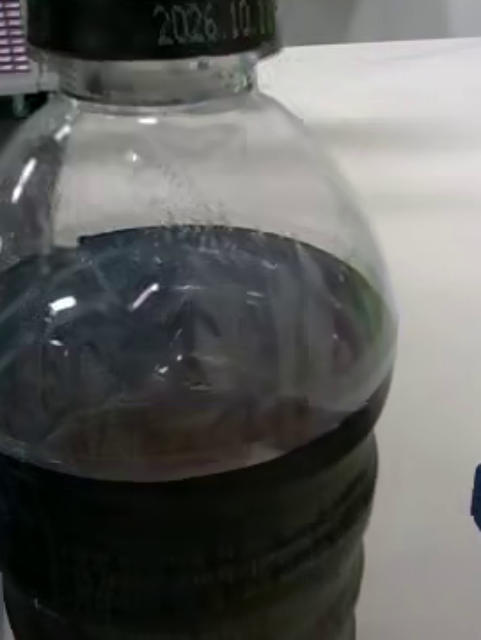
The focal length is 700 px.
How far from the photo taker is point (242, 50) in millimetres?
79

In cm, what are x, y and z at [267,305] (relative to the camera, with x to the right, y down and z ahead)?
(0.3, -0.2, 8.4)

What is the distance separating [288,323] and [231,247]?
1.1cm

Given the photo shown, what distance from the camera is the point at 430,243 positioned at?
391 millimetres

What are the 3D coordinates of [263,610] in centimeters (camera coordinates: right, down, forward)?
(0.3, 4.1, 9.9)

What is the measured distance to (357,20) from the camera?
4.852 feet

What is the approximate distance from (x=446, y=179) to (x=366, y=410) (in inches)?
16.13

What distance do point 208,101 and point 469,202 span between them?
38.8cm

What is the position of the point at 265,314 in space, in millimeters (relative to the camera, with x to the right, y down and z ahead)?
(3, -1, 84)

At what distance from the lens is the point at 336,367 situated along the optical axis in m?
0.088

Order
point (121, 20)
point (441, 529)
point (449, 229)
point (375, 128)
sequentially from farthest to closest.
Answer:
point (375, 128) > point (449, 229) > point (441, 529) > point (121, 20)

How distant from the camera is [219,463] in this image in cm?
8.1

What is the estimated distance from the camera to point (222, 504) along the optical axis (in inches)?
3.33

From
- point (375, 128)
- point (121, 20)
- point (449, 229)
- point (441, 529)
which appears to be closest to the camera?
point (121, 20)

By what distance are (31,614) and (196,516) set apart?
0.126 ft

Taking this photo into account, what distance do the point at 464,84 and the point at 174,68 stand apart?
0.679 metres

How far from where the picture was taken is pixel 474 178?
473mm

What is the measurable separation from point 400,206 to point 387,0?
1.056 m

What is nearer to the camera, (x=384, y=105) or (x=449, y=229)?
(x=449, y=229)

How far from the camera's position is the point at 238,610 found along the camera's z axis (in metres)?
0.096

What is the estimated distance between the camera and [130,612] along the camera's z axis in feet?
0.307

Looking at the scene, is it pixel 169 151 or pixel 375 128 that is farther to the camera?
pixel 375 128
